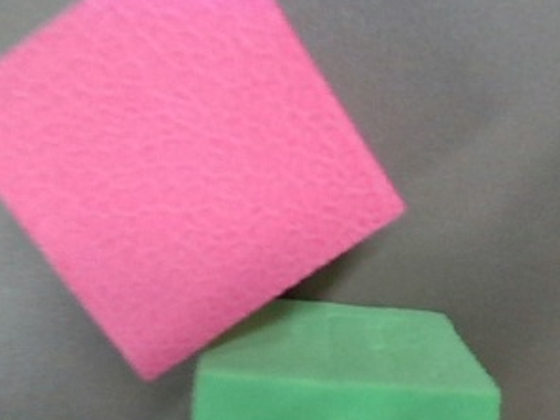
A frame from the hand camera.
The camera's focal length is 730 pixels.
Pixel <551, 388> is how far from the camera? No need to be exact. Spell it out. eight inches
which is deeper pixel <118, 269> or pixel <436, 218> pixel <436, 218>
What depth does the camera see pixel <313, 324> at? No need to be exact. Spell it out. seven inches
